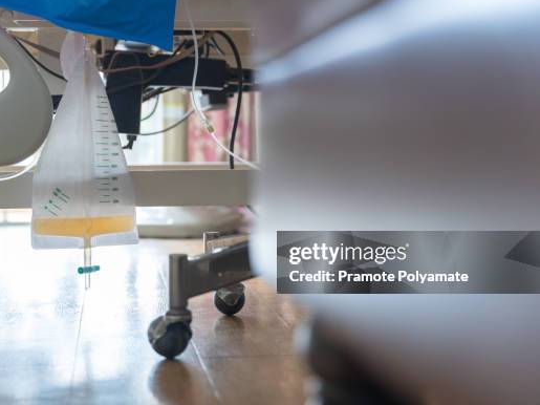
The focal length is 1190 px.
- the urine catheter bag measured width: 0.4 ft.
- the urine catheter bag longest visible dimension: 1.1 ft.
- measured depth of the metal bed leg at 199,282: 5.0 ft.
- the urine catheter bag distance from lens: 5.2 ft.
